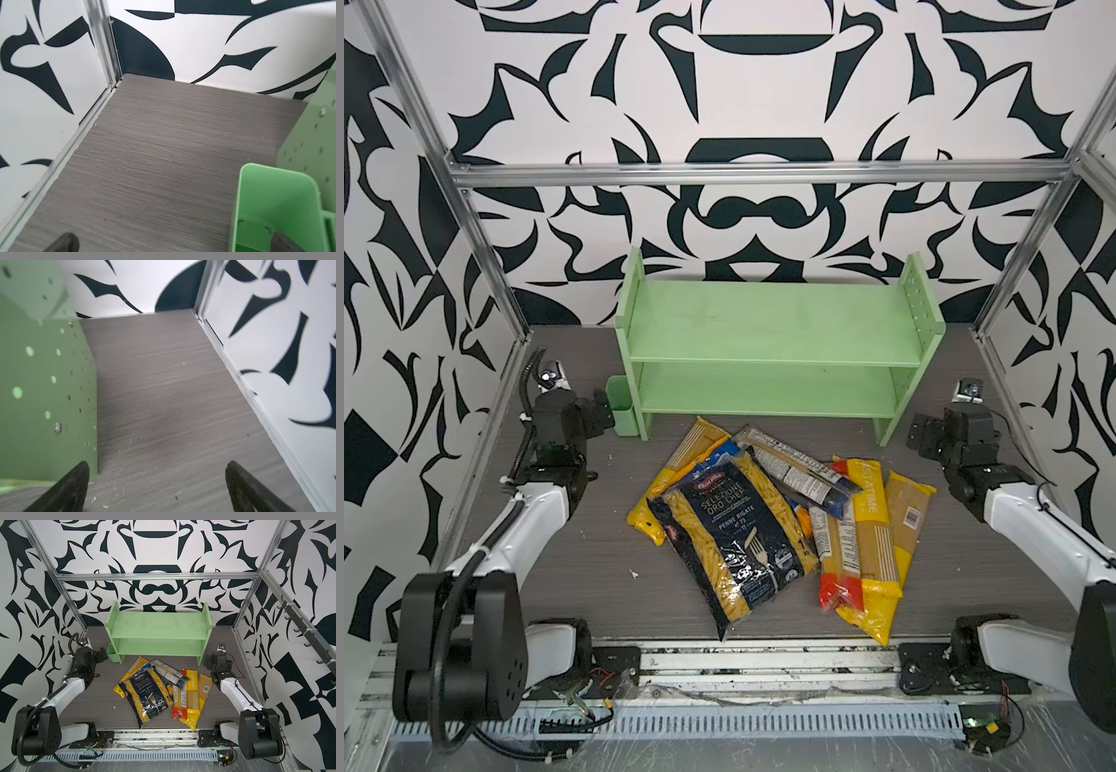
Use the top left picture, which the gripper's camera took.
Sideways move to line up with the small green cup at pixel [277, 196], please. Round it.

right: 11 cm

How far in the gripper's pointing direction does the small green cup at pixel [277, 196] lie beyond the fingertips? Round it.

9 cm

